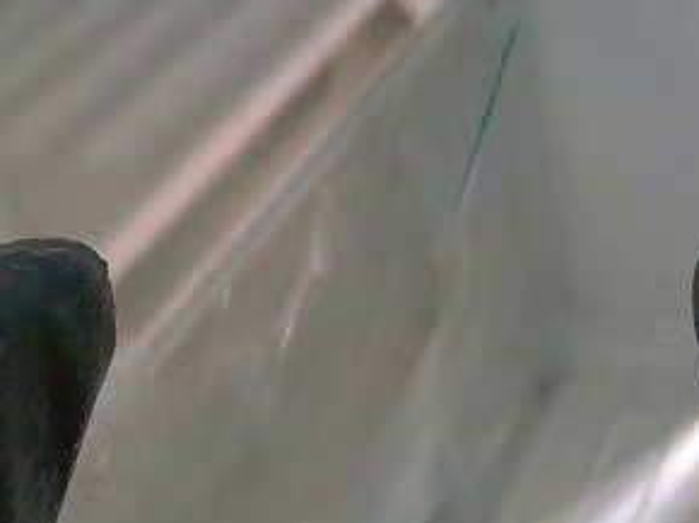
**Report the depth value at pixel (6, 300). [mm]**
79

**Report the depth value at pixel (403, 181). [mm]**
321

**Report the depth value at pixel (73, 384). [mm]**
87

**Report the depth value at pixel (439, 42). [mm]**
316

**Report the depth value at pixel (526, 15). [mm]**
358

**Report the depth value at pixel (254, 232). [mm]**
262

